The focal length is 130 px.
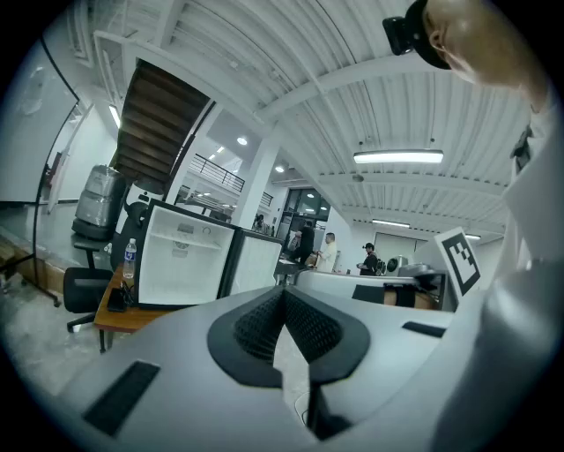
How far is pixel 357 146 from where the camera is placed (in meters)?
1.706

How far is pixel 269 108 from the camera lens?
4.603 feet

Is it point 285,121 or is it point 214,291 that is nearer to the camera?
point 214,291

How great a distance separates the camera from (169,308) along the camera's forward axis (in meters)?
0.444

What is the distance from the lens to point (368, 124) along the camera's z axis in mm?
1257

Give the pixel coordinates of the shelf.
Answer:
(188, 239)

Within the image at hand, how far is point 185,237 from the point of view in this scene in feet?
2.058

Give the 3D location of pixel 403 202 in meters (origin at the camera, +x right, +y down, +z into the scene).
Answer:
(2.985, -0.531, 2.615)

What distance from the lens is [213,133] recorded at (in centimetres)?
456.0

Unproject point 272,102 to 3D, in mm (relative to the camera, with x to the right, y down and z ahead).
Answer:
(-130, -1572, 1369)

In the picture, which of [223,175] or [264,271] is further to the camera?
[223,175]

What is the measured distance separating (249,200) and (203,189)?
5.604 meters

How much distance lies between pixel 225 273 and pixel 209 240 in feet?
0.816

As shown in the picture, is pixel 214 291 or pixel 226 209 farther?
pixel 226 209

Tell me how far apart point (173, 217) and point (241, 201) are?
3.707 feet

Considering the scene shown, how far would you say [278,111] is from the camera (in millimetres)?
1379

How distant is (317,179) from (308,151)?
0.741m

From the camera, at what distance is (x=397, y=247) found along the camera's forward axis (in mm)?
4207
